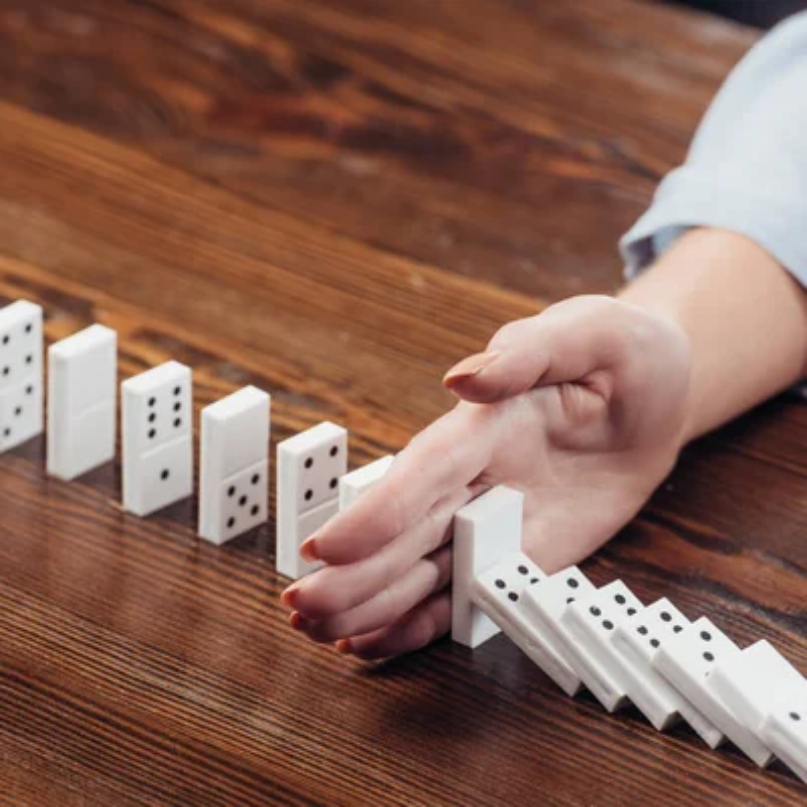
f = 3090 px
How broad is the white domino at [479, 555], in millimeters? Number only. 19
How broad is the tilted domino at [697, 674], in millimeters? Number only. 20
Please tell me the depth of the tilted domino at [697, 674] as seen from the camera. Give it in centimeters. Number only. 89.4
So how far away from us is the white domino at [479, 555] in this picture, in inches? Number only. 36.3
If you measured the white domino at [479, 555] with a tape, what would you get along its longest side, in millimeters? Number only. 48
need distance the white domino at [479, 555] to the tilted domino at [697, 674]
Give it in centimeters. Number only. 7.5
